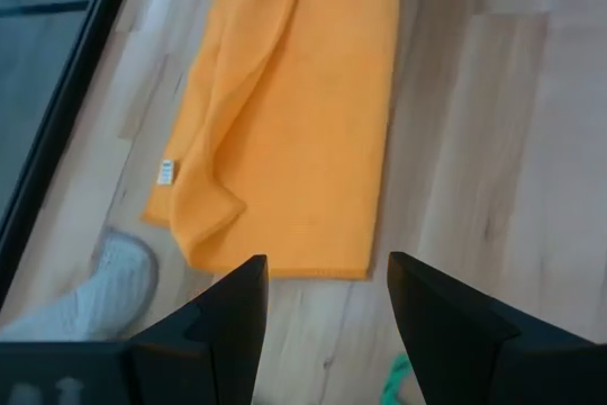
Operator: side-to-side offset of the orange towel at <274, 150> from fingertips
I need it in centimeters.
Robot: left by 2.4 cm
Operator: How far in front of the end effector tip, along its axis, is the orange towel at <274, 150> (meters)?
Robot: about 0.168 m
